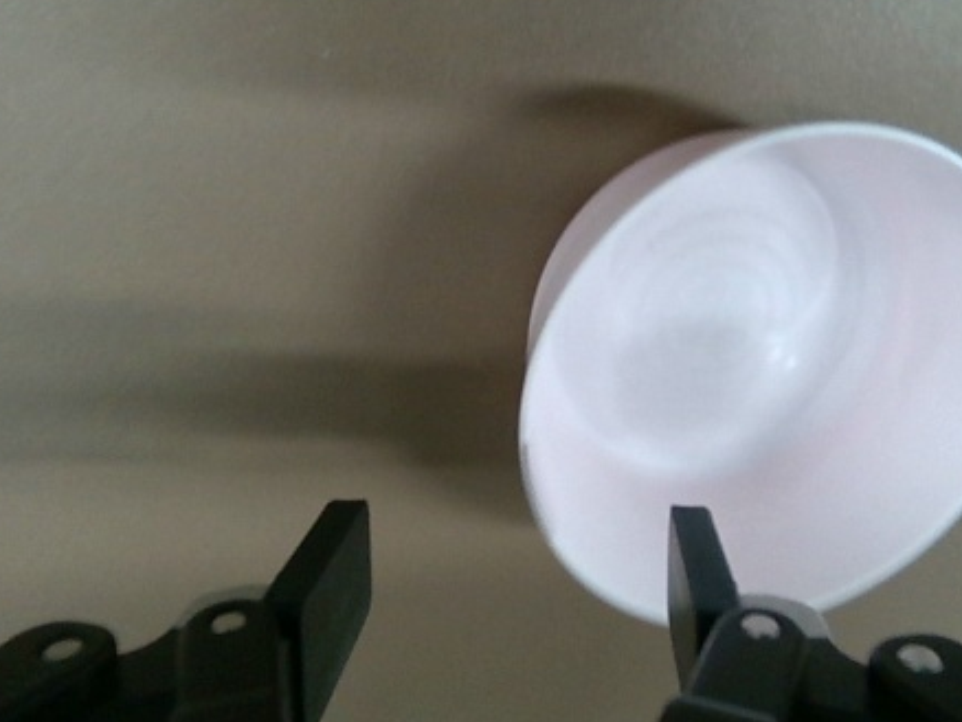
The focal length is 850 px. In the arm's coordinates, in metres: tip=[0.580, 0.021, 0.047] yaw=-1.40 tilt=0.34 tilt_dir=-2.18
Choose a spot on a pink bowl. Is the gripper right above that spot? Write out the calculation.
Pink bowl: at (785, 358)
Going straight down, the gripper lands at: (477, 439)
Error right in the image ≈ 0.078 m
Error up in the image ≈ 0.016 m
Image right, in the arm's axes = (cos(yaw), sin(yaw)) = (cos(-1.40), sin(-1.40)) = (0.170, -0.985)
Image up, in the arm's axes = (-sin(yaw), cos(yaw)) = (0.985, 0.170)
Move = error right × image right + error up × image up = 0.078 × (0.170, -0.985) + 0.016 × (0.985, 0.170) = (0.029, -0.074) m
Goal = tip + move = (0.580, 0.021) + (0.029, -0.074) = (0.609, -0.053) m
Length of the move = √(0.029² + (-0.074)²) = 0.079 m
Lined up (within 0.02 m)? 0.079 ≥ 0.02, so no
